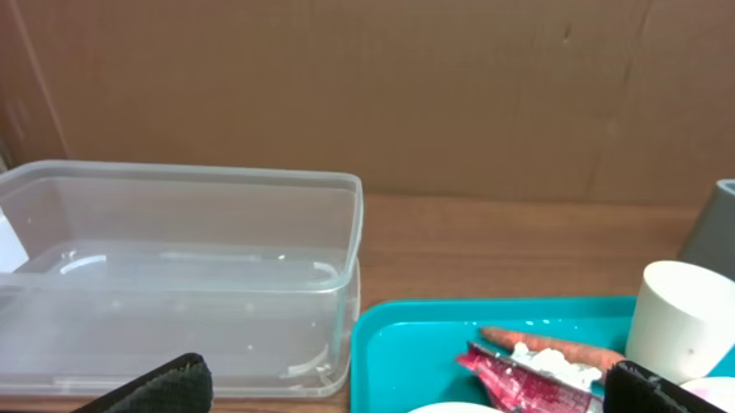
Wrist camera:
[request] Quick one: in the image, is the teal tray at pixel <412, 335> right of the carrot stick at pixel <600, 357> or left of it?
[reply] left
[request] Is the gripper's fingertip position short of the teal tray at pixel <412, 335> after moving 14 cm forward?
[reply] Yes.
